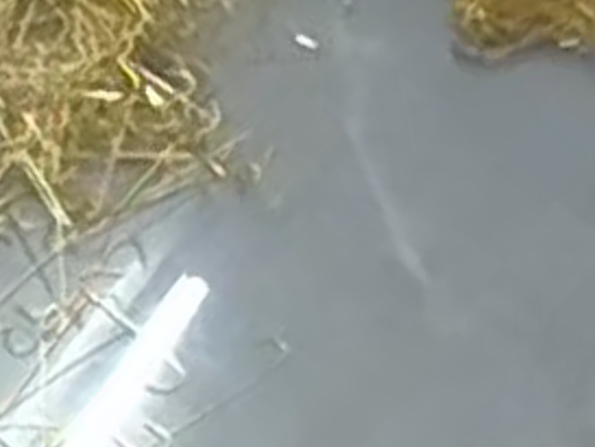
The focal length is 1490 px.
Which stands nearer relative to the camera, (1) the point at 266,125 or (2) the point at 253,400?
(2) the point at 253,400

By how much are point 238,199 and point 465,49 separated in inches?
5.04

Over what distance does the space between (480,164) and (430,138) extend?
0.022 meters

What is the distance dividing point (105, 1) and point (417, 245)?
0.175 m

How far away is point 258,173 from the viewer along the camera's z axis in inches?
22.70

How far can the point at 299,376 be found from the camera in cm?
49.9

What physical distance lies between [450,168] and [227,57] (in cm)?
10.8

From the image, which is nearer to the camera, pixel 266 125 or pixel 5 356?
pixel 5 356

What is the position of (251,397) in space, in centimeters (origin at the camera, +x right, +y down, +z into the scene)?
(-1.5, 5.7, 49.2)

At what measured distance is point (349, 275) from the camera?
0.534 m

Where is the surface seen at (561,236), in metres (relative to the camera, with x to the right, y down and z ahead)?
(0.100, 0.005, 0.560)

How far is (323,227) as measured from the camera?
55.4 centimetres

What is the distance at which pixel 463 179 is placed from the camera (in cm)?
57.8

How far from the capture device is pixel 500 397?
1.618 ft

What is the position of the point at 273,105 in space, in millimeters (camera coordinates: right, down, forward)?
(-10, -47, 602)

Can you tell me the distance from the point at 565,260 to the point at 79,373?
0.596ft

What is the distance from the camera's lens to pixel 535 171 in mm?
585

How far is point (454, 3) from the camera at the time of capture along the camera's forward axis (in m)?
0.627

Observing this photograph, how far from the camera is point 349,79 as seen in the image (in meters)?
0.621

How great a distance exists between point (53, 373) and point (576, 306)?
0.183 m
